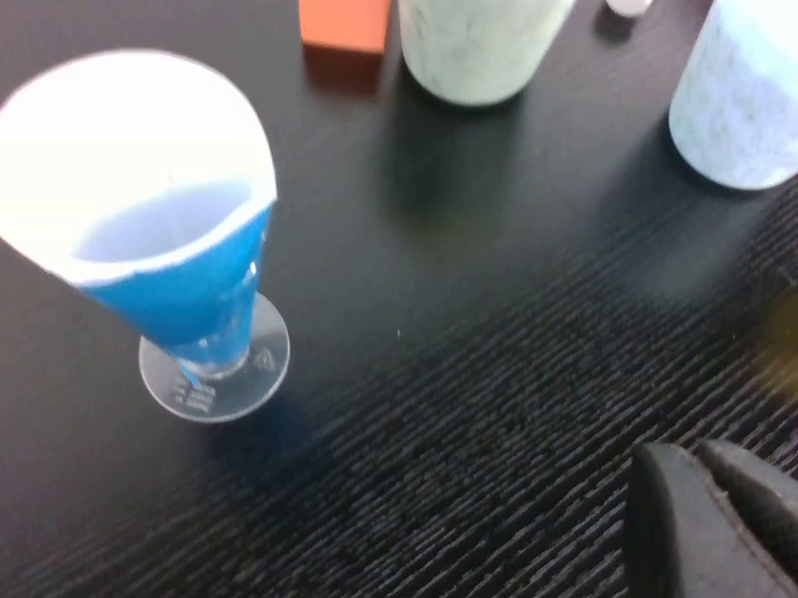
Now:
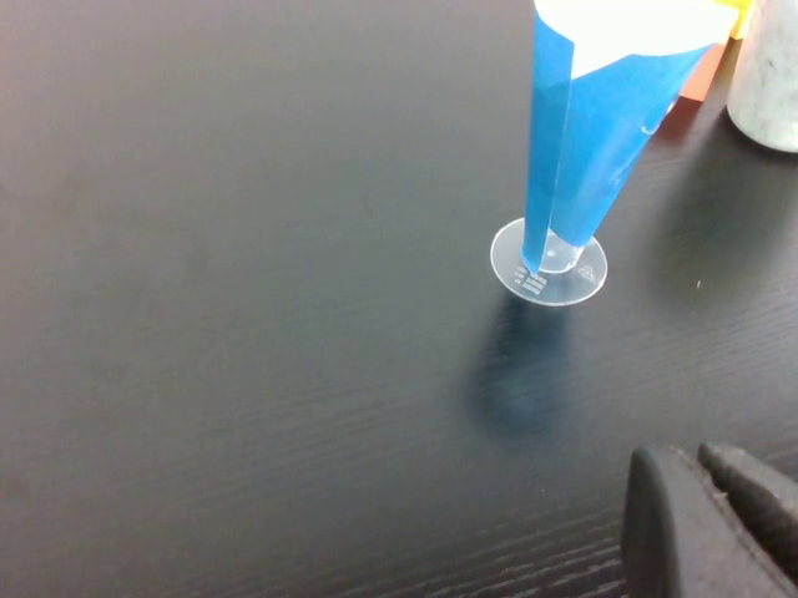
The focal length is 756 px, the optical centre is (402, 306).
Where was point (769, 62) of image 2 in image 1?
[419, 13]
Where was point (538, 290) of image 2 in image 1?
[207, 406]
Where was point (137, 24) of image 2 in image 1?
out of view
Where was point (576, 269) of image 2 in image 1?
[250, 360]
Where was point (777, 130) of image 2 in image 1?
[450, 85]
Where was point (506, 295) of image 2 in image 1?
[173, 422]
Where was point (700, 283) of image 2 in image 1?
[398, 326]
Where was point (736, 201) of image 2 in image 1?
[425, 189]
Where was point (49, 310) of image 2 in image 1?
out of view
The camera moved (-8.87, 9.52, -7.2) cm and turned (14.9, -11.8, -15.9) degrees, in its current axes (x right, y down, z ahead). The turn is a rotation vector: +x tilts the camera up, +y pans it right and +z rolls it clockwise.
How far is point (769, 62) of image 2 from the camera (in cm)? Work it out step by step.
In image 1: (419, 13)
Lens distortion: small
Without the rotation = (419, 13) rotated by (-14.9, 11.8, 15.9) degrees = (623, 251)
Disparity in y = 251 - 62 = 189 px
Pixels from centre = 251 - 306 = -55 px
Depth = (focal length * move down - pixels from centre * move ahead) / disparity = (756 * 9.52 - (-55) * (-7.2)) / 189 = (7197.12 - 396) / 189 = 6801.12 / 189 = 36.0 cm
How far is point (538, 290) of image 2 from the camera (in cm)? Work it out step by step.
In image 1: (207, 406)
Lens distortion: small
Without the rotation = (207, 406) rotated by (-14.9, 11.8, 15.9) degrees = (311, 569)
Disparity in y = 569 - 290 = 279 px
Pixels from centre = 569 - 306 = 263 px
Depth = (focal length * move down - pixels from centre * move ahead) / disparity = (756 * 9.52 - 263 * (-7.2)) / 279 = (7197.12 - (-1893.6)) / 279 = 9090.72 / 279 = 32.6 cm
